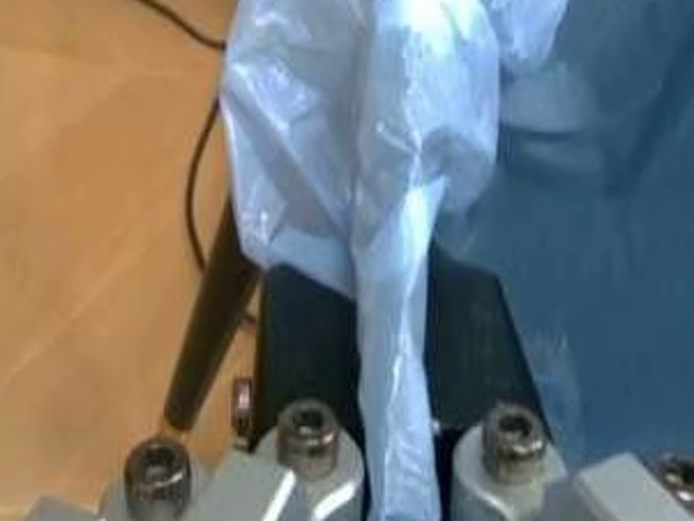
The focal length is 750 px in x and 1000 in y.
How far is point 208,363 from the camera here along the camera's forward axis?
0.54 m

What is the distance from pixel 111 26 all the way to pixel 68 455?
411mm

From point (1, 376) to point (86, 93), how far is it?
0.909ft

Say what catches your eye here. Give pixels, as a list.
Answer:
- bag liner (406, 217)

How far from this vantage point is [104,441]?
26.18 inches

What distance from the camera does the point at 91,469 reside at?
65.1cm

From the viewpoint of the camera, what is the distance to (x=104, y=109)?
821 millimetres

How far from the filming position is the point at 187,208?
805mm

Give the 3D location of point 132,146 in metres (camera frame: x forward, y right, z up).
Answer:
(0.815, -0.238, 0.095)

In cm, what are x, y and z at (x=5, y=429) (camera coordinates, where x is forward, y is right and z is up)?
(63.8, -29.9, -11.1)

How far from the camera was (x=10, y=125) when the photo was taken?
0.77 metres

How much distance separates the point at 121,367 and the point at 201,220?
0.536 ft

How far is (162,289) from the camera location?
752 mm

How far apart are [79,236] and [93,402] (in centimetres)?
14.0

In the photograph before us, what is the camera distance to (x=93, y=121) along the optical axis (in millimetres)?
810
